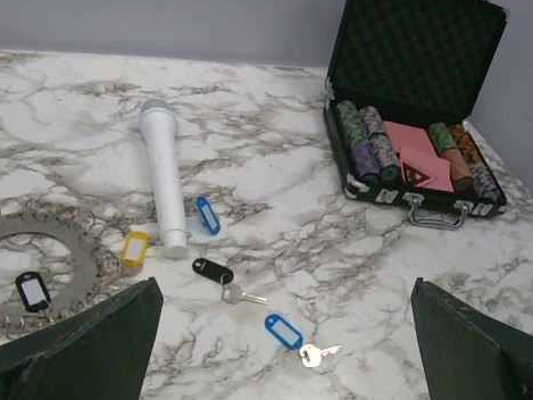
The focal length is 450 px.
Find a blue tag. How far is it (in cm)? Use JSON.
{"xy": [280, 327], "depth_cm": 48.9}
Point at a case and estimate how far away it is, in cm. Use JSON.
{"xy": [418, 40], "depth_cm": 76.6}
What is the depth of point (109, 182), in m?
0.533
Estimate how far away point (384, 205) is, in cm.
68.5
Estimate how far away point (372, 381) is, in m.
0.491
